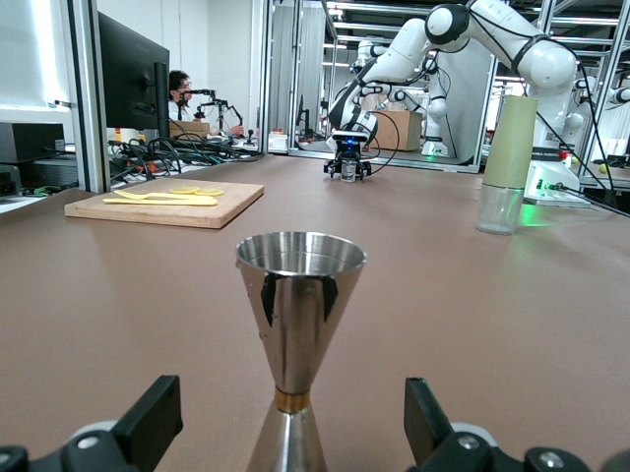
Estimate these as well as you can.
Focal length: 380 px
How far are the tips of the gripper jaws from the jigger at pixel 300,275? [millimetres] No need to be exact. Digits only.
=> 62
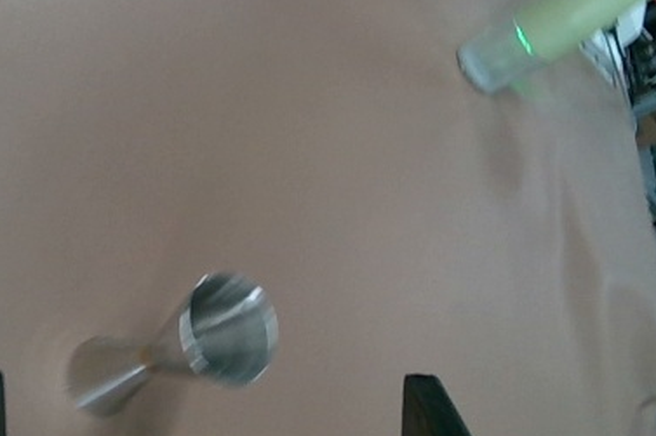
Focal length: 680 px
How far are the tips of the gripper jaws from the polished steel conical jigger at pixel 218,339? [millimetres] No need to be exact. Digits only.
=> 132
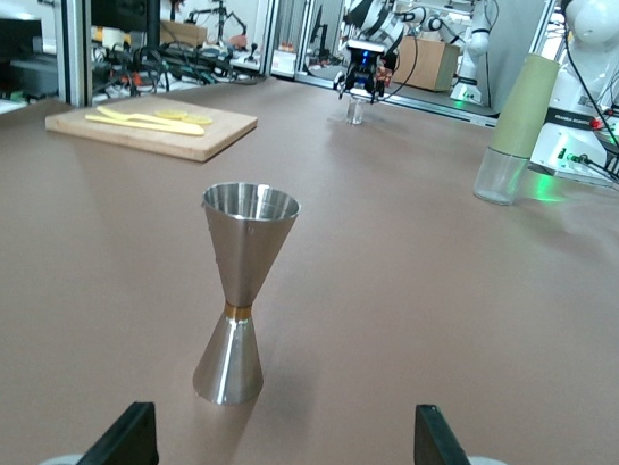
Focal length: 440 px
How far are the tips of the gripper jaws from the jigger at pixel 232,365? [millimetres] No need to be exact. Digits only.
=> 90
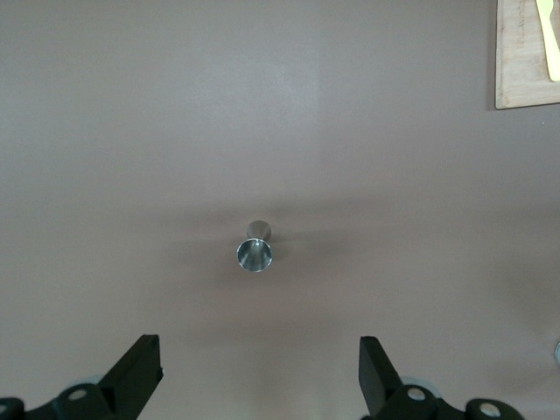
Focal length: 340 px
How far are the tips of the gripper jaws from the polished steel conical jigger at pixel 254,253? [millimetres] No need to be exact. Digits only.
=> 299
